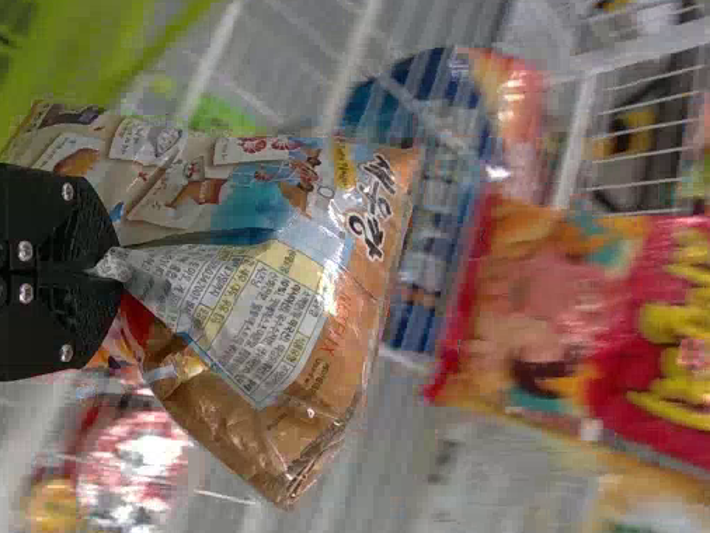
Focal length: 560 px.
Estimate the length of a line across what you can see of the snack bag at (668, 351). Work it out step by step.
True size ≈ 14.4 cm
Edge pixels: (668, 218), (668, 456)
Apparent size = 456 − 218 = 238 px
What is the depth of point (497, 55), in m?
0.476
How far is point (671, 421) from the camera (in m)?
0.302
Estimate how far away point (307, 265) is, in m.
0.173
